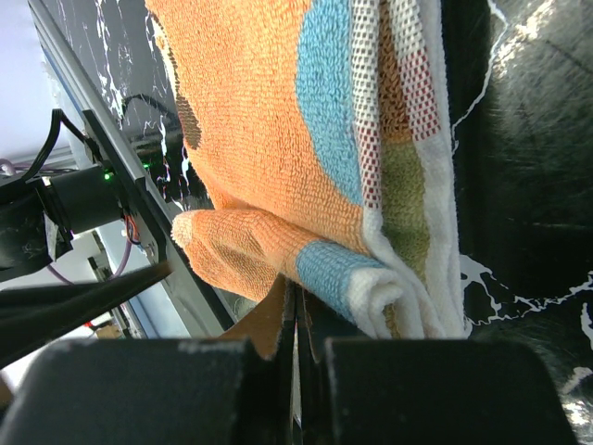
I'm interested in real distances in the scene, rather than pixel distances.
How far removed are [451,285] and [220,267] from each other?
0.344 ft

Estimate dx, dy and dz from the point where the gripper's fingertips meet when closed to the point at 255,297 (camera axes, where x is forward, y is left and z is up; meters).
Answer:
(0.008, 0.018, -0.011)

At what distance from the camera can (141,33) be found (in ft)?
0.72

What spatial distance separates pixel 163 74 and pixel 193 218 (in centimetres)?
10.5

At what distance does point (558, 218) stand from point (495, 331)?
38mm

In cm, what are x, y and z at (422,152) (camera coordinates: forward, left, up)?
(7.8, -2.6, 1.6)

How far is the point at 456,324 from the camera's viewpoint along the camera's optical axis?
93 millimetres

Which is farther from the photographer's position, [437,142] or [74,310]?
[74,310]

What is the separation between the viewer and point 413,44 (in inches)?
2.74

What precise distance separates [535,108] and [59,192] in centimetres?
39.3

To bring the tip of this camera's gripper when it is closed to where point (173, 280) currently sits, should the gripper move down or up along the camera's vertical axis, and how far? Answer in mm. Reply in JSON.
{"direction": "down", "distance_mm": 37}

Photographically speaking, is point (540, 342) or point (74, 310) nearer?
point (540, 342)

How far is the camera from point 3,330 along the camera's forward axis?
0.11 metres

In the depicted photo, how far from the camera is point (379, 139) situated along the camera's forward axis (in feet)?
0.26

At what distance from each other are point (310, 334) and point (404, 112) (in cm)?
5.1

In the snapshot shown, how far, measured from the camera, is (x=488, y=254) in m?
0.09

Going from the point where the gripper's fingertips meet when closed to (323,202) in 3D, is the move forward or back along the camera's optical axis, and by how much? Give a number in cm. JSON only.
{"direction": "back", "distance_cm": 5.2}

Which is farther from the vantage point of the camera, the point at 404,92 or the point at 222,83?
the point at 222,83

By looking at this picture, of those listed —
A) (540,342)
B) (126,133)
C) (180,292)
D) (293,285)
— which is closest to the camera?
(540,342)

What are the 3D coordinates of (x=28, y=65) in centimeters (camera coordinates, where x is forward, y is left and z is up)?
(53.7, 40.7, 24.1)

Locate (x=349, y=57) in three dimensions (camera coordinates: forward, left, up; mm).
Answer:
(74, -10, 34)

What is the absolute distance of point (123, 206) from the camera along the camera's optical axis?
384 mm

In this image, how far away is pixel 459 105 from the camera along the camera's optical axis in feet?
0.28

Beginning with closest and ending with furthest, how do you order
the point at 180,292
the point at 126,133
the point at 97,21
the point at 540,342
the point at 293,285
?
the point at 540,342
the point at 293,285
the point at 97,21
the point at 126,133
the point at 180,292

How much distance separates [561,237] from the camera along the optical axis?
7.8 centimetres

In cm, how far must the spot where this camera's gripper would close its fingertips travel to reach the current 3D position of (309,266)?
5.2

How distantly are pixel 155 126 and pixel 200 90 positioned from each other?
14.0 cm
